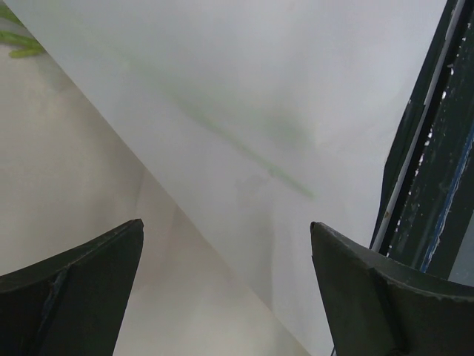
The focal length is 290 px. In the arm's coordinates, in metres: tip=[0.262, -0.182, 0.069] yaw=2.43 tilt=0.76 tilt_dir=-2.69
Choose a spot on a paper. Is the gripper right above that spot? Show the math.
Paper: at (259, 107)
Spot straight below the gripper: (200, 203)
Error right in the picture ≈ 0.045 m
Error up in the picture ≈ 0.067 m
Picture right, in the arm's axes = (cos(yaw), sin(yaw)) = (cos(2.43), sin(2.43)) = (-0.757, 0.653)
Picture up, in the arm's axes = (-sin(yaw), cos(yaw)) = (-0.653, -0.757)
Move = error right * picture right + error up * picture up = 0.045 * (-0.757, 0.653) + 0.067 * (-0.653, -0.757) = (-0.078, -0.021) m
Target = tip + move = (0.262, -0.182) + (-0.078, -0.021) = (0.184, -0.203) m
Distance to move = sqrt((-0.078)^2 + (-0.021)^2) = 0.081 m
Lined up (within 0.02 m)? 0.081 >= 0.02, so no
